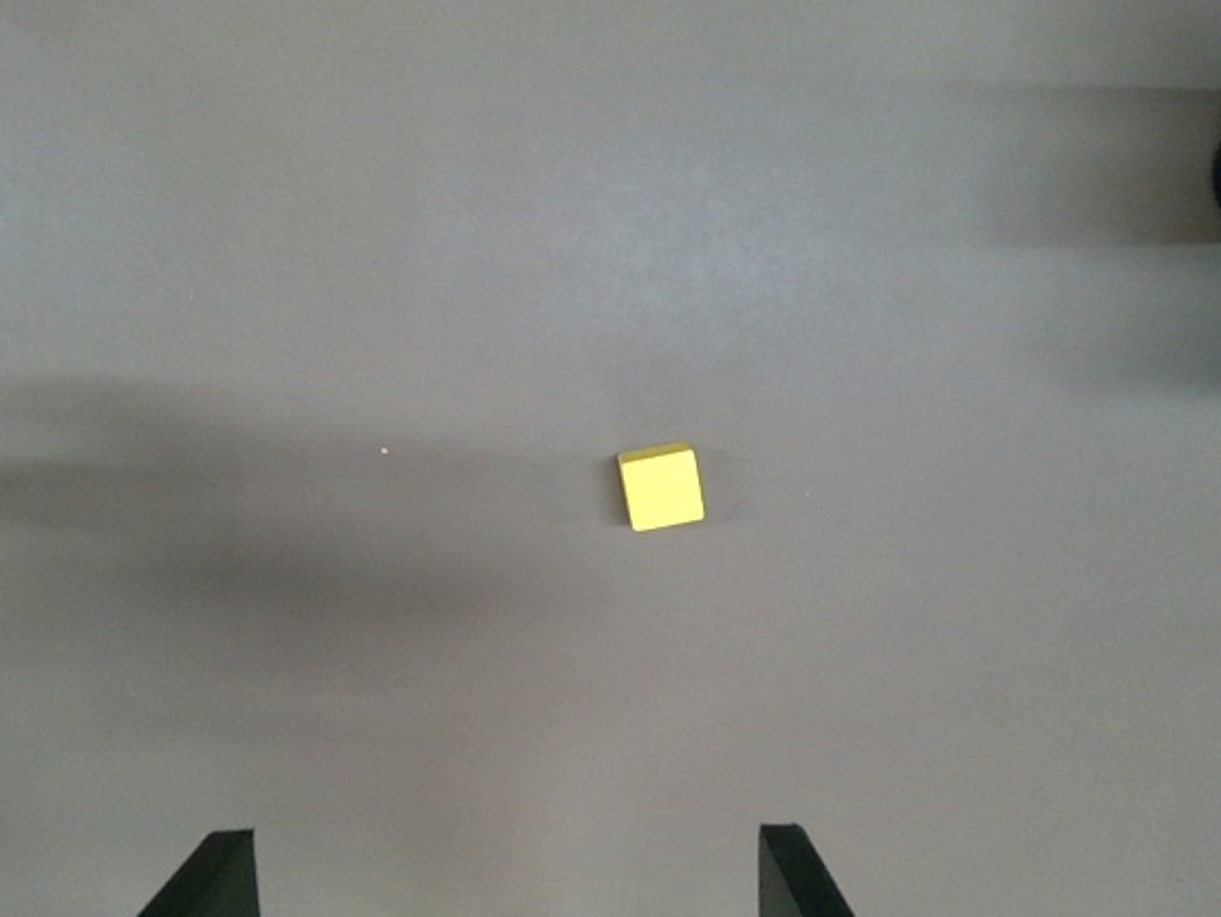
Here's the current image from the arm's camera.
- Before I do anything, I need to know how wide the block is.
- 5.2 centimetres.
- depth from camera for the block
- 57.7 centimetres.
